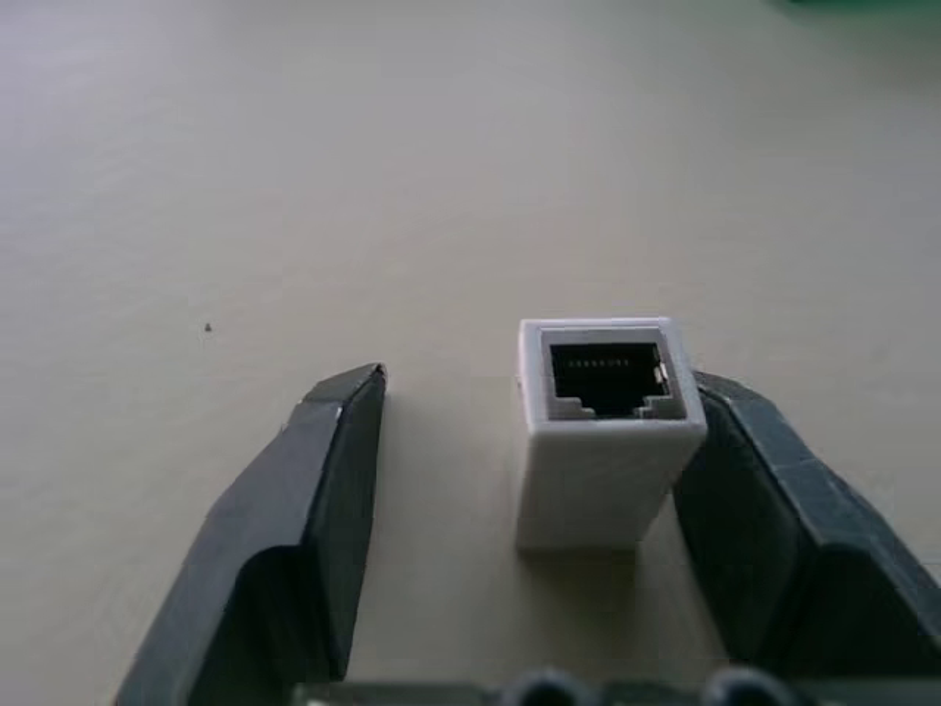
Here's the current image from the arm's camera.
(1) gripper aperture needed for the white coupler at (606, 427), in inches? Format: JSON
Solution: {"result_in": 0.9}
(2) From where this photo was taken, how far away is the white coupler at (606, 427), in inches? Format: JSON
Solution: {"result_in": 2.8}
